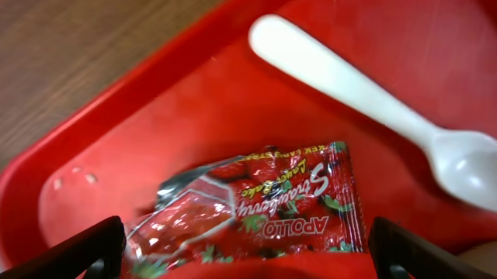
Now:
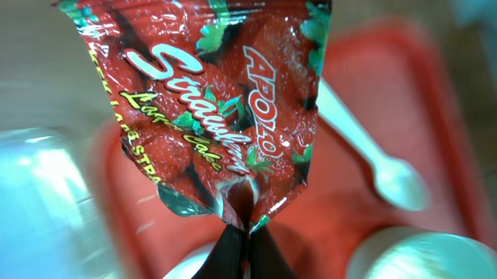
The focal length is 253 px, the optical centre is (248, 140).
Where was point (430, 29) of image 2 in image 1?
out of view
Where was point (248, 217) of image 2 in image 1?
moved
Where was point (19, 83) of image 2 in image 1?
out of view
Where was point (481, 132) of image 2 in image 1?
out of view
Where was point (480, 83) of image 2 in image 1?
out of view
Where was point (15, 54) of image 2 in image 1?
out of view
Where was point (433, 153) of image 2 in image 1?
out of view
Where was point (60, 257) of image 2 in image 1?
out of view
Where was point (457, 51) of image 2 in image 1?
out of view
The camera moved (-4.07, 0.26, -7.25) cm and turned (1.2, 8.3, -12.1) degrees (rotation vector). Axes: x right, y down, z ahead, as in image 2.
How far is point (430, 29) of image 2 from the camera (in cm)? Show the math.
In image 1: out of view, so can't triangulate
Depth by eye ≈ 21.5 cm
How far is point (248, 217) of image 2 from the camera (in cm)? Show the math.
In image 1: it moved, so can't triangulate
Depth by eye ≈ 8.0 cm
